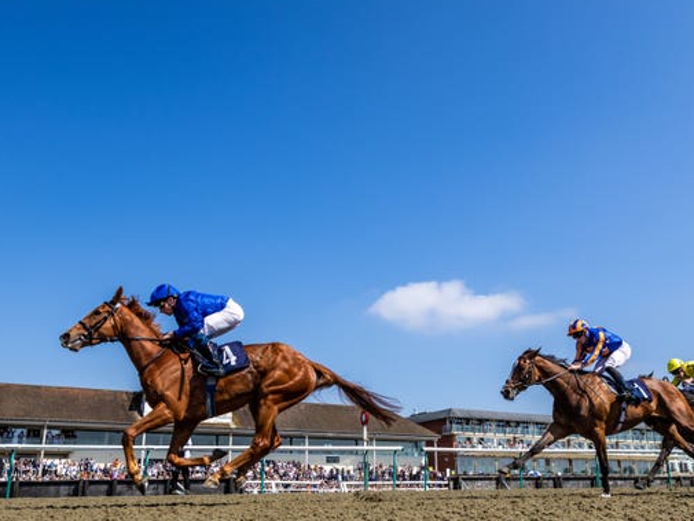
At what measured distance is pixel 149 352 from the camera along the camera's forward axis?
21.6 ft

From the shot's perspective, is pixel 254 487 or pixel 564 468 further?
pixel 564 468

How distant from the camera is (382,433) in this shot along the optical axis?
1606 inches

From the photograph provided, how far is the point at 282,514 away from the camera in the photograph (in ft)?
16.8

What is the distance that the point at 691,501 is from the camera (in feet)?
20.7

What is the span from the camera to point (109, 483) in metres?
10.4

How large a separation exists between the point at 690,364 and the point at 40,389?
3490 cm

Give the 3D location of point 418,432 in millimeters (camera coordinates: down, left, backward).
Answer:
(11556, -4796, -43475)

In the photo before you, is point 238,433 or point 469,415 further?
point 469,415

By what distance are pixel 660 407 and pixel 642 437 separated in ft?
202

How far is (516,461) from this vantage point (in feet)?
26.8

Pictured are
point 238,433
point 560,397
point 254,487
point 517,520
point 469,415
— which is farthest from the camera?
point 469,415

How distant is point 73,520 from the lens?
5.07 meters

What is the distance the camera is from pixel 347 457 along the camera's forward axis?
3912cm

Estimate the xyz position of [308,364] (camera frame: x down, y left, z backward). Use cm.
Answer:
(114, 42, -704)

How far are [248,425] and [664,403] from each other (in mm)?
32290

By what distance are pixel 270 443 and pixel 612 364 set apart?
196 inches

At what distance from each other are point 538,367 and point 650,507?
10.9 feet

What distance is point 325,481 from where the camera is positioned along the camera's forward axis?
14471mm

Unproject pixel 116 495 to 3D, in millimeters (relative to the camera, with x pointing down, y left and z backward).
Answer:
(3713, 3643, -10264)

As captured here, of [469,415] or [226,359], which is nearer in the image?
[226,359]

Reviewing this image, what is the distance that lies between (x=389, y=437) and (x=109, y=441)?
669 inches

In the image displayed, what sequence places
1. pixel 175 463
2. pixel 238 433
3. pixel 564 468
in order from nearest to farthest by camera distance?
1. pixel 175 463
2. pixel 238 433
3. pixel 564 468
